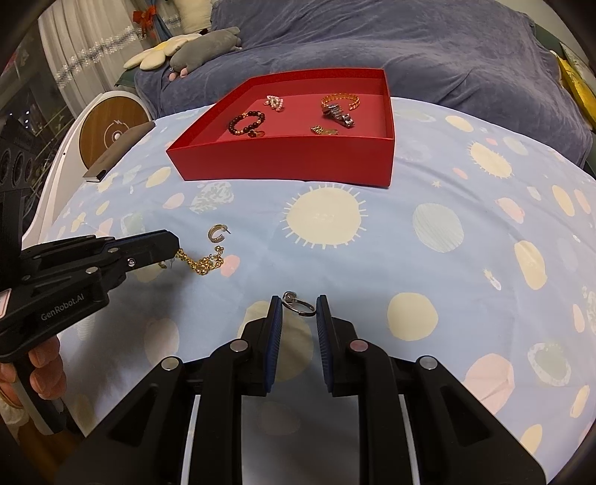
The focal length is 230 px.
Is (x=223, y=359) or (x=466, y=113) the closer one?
(x=223, y=359)

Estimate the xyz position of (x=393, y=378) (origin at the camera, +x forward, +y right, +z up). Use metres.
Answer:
(0.058, 0.030, -0.043)

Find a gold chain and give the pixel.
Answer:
[203,263]

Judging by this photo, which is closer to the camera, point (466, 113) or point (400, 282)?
point (400, 282)

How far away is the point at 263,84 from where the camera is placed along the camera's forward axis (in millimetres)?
341

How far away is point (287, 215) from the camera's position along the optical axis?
191 millimetres

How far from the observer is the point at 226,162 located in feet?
0.706

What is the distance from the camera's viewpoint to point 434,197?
176 mm

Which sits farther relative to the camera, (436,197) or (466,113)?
(466,113)

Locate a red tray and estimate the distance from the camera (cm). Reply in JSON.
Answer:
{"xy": [291, 164], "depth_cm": 19.8}

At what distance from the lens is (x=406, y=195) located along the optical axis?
0.596 feet

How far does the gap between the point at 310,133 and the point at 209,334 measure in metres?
0.244

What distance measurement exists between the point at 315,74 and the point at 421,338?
1.279 ft

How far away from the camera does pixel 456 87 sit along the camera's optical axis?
1.558 ft

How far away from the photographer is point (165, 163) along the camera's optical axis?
29.9cm

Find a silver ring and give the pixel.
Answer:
(298, 304)

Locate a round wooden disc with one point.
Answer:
[110, 131]

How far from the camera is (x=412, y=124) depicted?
24.5 centimetres

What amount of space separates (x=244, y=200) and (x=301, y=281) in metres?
0.101

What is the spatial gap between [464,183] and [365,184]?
0.349 ft

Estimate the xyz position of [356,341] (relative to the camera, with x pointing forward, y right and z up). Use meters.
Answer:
(0.079, 0.022, -0.037)
